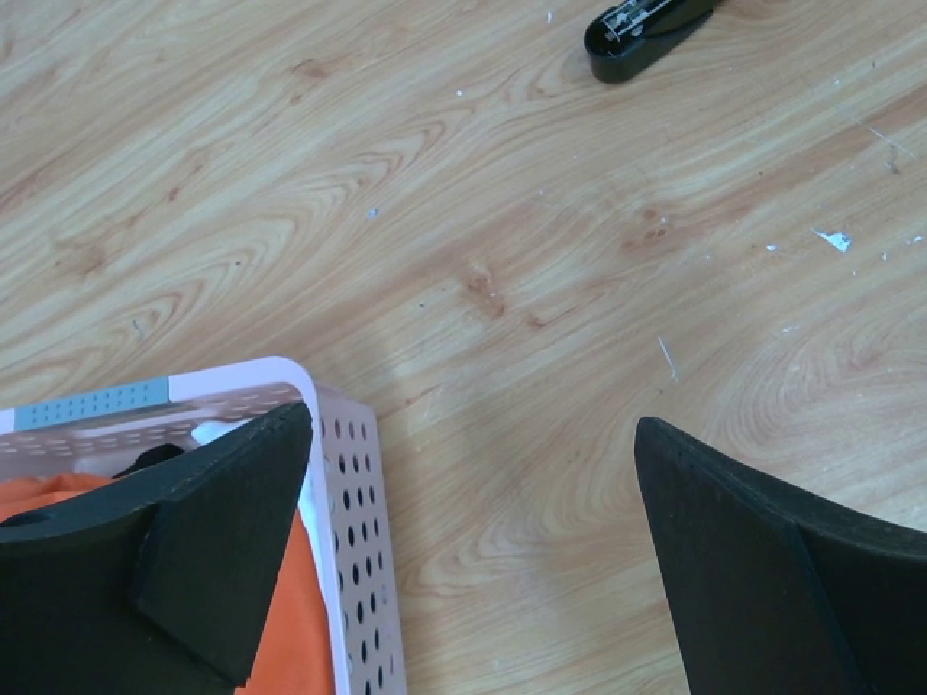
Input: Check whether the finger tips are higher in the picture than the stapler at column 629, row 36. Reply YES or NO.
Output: NO.
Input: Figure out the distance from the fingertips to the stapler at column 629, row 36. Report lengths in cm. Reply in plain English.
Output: Something like 22 cm.
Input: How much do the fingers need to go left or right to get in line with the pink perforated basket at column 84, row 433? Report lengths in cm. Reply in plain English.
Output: Approximately 18 cm left.
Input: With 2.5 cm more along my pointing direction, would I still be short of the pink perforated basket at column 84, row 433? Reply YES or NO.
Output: YES.
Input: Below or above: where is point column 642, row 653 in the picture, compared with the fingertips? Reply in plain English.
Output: In the picture, point column 642, row 653 is below the fingertips.
